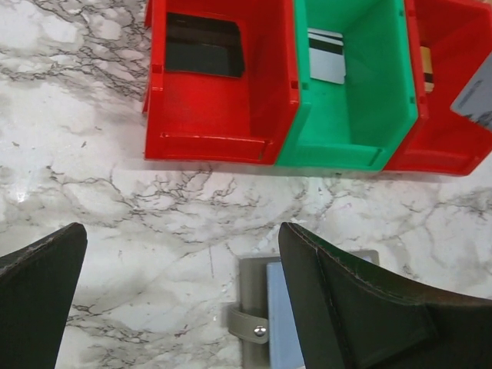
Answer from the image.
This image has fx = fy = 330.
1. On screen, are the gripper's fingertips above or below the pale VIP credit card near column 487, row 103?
Below.
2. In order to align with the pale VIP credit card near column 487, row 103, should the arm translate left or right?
Right.
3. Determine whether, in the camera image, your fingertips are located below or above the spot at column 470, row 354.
Above.
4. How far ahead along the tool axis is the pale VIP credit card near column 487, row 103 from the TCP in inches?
3.9 in.
